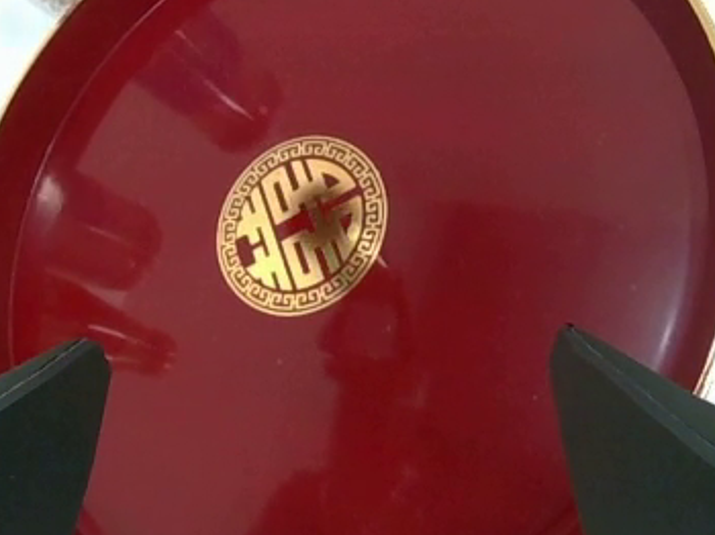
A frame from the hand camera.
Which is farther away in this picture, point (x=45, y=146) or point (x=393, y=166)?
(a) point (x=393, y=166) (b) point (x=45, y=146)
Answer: b
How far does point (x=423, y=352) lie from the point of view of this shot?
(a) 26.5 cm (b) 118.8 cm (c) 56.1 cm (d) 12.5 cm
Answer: a
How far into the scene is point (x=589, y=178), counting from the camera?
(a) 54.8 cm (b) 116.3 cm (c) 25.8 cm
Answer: c
